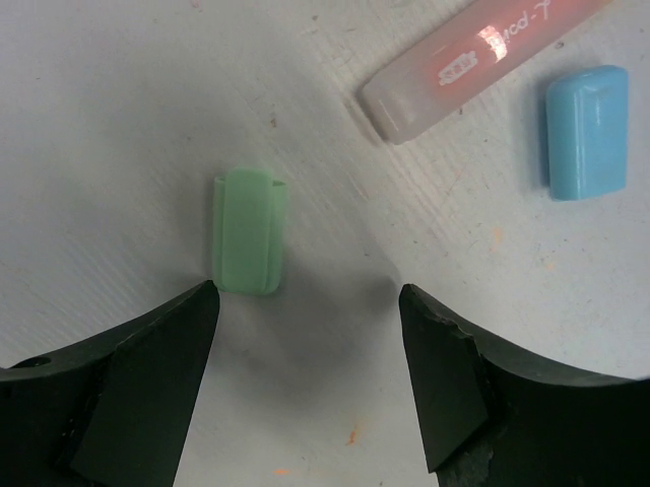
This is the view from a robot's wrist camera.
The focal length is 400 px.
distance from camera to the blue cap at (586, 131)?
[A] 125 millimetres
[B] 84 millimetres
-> A
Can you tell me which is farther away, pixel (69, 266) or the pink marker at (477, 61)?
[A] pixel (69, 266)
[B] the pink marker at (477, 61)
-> A
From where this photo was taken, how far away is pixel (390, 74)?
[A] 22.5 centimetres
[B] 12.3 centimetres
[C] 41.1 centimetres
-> B
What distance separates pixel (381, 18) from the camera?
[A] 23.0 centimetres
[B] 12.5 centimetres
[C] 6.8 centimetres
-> B
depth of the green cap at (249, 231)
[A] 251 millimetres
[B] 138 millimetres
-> B
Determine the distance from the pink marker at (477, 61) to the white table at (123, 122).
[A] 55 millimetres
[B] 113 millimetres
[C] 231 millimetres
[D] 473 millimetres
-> B
